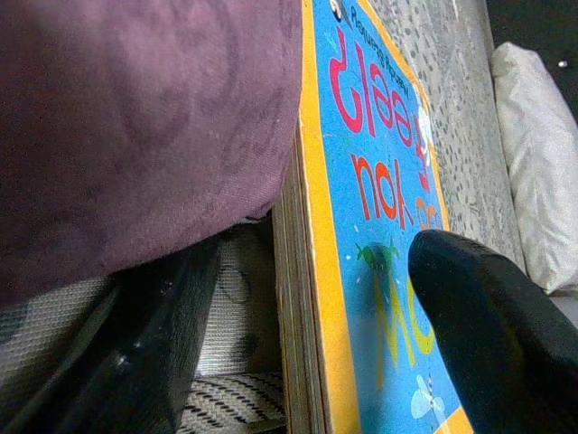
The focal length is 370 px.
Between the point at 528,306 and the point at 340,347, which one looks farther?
the point at 340,347

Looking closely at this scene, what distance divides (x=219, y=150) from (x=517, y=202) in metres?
0.841

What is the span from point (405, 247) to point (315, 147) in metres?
0.061

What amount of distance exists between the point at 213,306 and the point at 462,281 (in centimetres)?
5.9

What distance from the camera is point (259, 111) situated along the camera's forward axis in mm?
67

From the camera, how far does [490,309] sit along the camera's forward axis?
0.215 ft

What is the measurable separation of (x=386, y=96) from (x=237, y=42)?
0.118 m

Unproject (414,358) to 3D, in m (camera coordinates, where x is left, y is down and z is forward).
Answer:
(-0.040, 0.045, 0.117)

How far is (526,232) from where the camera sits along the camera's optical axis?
725mm

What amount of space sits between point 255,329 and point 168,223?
0.169 feet

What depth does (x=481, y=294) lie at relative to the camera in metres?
0.068

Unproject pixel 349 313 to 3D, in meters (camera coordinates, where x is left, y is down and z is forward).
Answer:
(-0.014, 0.024, 0.091)

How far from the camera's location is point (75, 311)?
6.9 cm

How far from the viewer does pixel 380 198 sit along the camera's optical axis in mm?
128

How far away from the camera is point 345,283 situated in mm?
94

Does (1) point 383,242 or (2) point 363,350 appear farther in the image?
(1) point 383,242

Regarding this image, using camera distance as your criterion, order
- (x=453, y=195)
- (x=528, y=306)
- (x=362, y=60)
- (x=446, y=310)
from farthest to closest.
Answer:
(x=453, y=195)
(x=362, y=60)
(x=446, y=310)
(x=528, y=306)

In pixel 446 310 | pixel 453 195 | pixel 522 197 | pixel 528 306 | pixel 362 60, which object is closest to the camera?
pixel 528 306

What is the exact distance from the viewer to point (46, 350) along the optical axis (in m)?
0.066

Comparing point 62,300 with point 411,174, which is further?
point 411,174

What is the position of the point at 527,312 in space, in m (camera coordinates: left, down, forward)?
(-0.039, 0.016, 0.060)

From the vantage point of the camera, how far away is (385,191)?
134 mm
